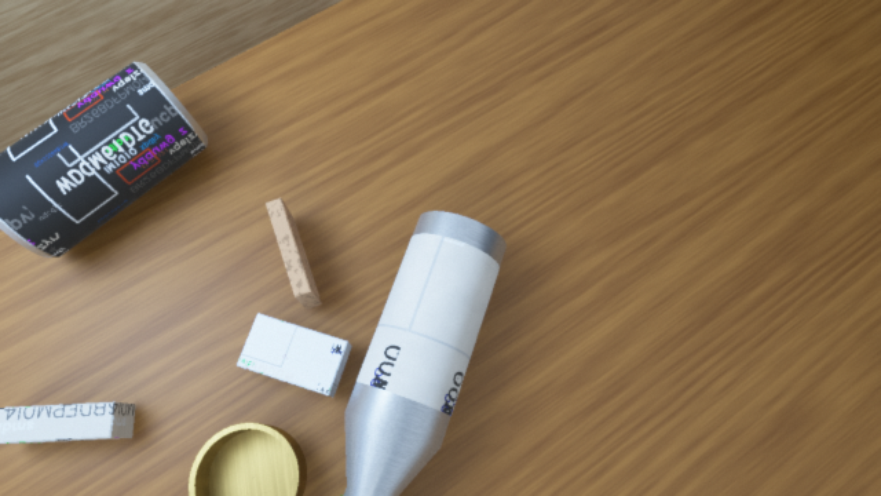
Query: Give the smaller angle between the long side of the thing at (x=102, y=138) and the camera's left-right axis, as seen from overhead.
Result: around 43 deg
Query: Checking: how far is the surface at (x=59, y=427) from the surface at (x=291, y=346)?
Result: around 13.2 cm
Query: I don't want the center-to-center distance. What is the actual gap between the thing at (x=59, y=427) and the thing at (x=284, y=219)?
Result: around 11.5 cm
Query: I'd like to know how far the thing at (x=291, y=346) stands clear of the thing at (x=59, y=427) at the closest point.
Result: around 6.8 cm
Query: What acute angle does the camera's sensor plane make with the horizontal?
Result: around 18 deg
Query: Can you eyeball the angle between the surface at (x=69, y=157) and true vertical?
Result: around 68 deg
